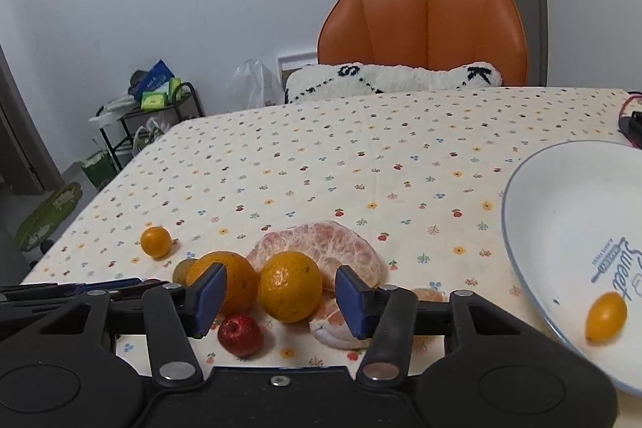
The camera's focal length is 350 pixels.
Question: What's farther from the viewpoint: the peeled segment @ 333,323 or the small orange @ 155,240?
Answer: The small orange

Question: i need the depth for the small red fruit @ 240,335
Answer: 17.6 cm

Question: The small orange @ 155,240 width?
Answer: 2.7 cm

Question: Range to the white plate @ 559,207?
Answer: 18.4 cm

